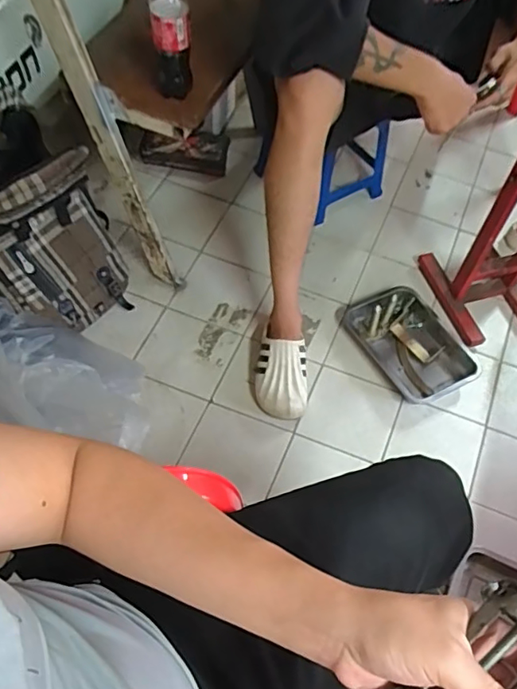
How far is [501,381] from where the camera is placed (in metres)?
1.241

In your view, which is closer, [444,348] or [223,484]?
[223,484]

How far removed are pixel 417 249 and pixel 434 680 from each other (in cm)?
133.9

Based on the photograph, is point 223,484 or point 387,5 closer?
point 223,484

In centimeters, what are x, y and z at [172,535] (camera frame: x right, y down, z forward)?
(-5.6, 12.6, 33.0)

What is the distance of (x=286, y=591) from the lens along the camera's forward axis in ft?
0.940

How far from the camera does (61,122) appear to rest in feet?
4.944

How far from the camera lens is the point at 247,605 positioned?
0.980 feet

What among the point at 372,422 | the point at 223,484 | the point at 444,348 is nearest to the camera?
the point at 223,484

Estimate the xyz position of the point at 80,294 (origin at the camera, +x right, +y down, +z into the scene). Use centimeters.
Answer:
(-36.2, -8.0, 116.7)

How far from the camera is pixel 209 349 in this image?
4.065 feet

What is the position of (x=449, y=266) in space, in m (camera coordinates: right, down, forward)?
(0.492, -0.175, 1.453)

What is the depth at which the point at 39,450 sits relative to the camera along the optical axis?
34.7 cm

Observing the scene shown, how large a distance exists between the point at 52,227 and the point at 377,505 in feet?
2.906

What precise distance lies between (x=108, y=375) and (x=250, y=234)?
56.2 centimetres

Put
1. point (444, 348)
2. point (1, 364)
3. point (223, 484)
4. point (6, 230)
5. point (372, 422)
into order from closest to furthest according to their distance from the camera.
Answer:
point (223, 484)
point (1, 364)
point (6, 230)
point (372, 422)
point (444, 348)

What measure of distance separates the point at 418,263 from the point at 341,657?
1.275 meters

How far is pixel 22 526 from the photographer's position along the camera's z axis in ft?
1.046

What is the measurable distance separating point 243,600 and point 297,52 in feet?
2.718

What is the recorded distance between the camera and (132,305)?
4.126 ft

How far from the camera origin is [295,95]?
951 mm

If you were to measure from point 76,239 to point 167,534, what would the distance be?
0.930m

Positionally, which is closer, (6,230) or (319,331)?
(6,230)
